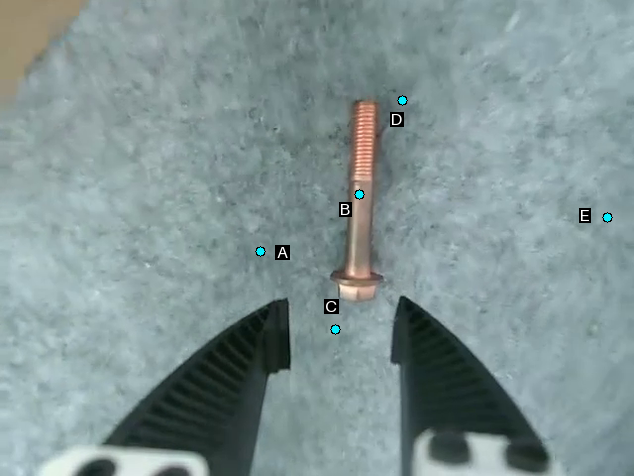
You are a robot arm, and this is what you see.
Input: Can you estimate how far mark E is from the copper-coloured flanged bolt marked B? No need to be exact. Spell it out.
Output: Eleven centimetres.
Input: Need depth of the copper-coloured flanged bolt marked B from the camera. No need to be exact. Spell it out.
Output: Seventeen centimetres.
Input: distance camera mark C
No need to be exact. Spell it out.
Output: Nineteen centimetres.
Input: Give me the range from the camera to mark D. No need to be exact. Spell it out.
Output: Seventeen centimetres.
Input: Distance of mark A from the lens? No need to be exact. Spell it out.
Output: Eighteen centimetres.
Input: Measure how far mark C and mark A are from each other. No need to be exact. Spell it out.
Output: Five centimetres.
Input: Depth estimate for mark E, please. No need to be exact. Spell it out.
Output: Eighteen centimetres.
